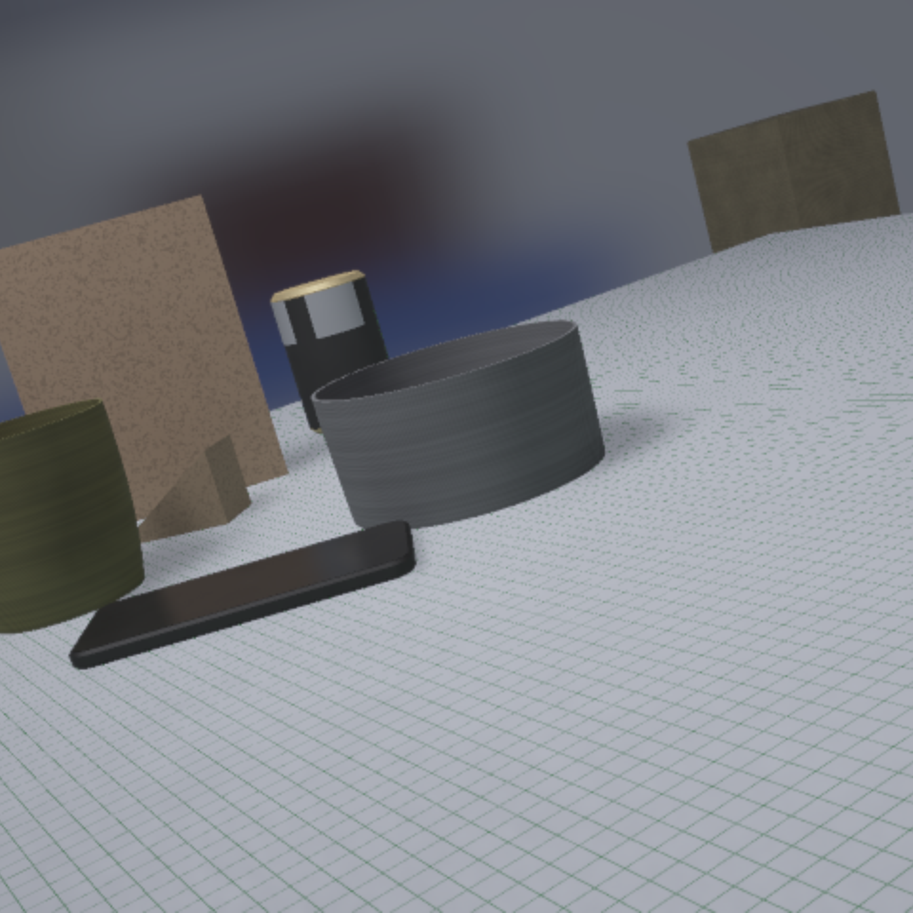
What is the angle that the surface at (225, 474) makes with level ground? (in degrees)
90°
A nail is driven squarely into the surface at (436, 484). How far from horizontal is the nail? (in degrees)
3°
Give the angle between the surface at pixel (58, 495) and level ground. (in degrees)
87°
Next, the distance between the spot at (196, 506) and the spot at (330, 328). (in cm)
23.5 cm
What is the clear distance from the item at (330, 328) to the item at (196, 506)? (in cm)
18.1 cm
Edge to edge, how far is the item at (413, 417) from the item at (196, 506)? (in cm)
9.5 cm
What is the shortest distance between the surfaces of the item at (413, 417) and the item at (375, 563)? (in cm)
0.7 cm
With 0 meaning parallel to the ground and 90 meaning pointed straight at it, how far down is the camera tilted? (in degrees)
12°
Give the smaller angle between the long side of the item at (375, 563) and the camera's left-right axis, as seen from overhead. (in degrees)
4°
